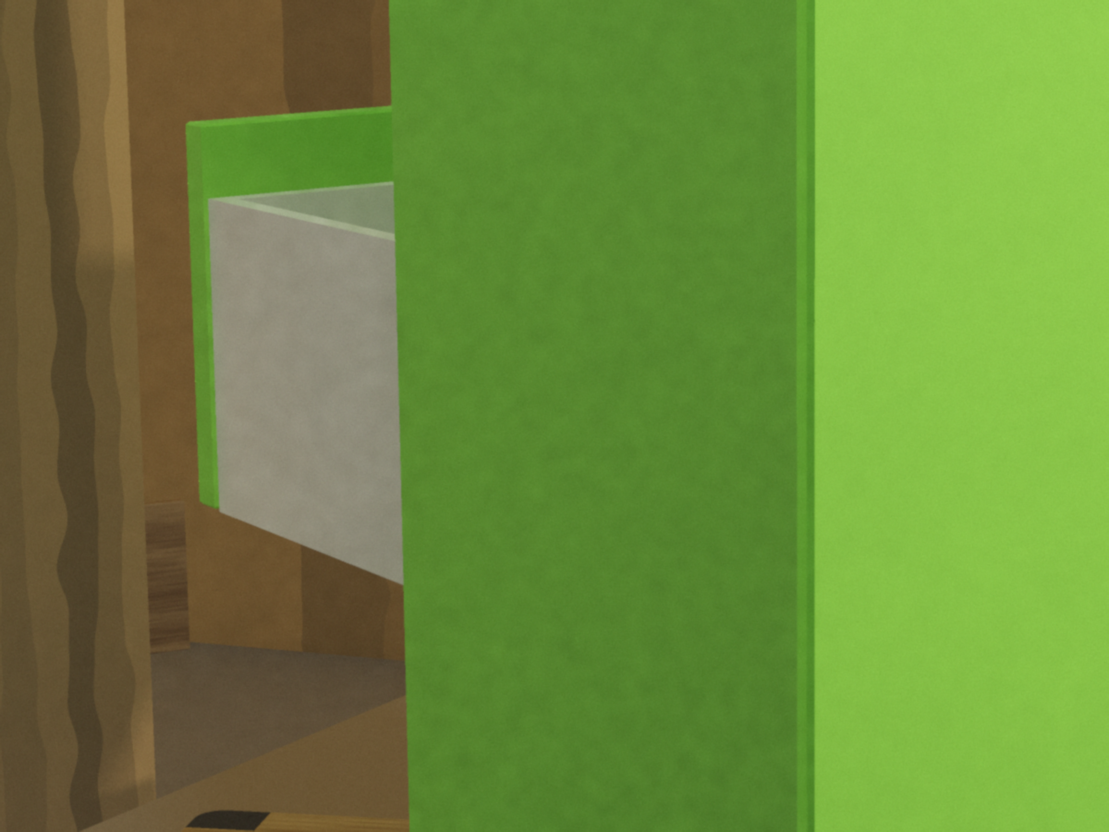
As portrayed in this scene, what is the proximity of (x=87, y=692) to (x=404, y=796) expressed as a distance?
11.22 inches

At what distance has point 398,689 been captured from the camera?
14.368ft

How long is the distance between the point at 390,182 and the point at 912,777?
1.294 feet

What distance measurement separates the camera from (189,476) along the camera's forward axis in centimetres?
458.1

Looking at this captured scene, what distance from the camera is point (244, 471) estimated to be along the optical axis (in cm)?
118.5

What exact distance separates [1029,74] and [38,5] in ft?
2.48

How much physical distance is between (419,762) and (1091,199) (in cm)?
30.5

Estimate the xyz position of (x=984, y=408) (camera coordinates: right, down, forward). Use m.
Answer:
(0.118, -0.002, 0.906)

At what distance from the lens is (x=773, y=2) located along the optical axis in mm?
862

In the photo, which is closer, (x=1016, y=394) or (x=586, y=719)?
(x=1016, y=394)

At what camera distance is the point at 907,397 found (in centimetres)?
89.0

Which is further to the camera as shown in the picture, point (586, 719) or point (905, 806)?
point (586, 719)

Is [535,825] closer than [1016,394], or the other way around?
[1016,394]

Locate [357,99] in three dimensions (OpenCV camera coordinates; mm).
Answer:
(-262, -421, 4383)

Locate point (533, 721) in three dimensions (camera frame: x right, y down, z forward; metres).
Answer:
(-0.006, 0.094, 1.010)

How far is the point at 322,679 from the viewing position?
4.43m

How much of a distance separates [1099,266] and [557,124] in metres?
0.16

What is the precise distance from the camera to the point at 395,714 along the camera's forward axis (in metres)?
1.51

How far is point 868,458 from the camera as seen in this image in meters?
0.89

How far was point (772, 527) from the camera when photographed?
2.923 ft

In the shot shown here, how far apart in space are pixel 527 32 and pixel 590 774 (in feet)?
0.72
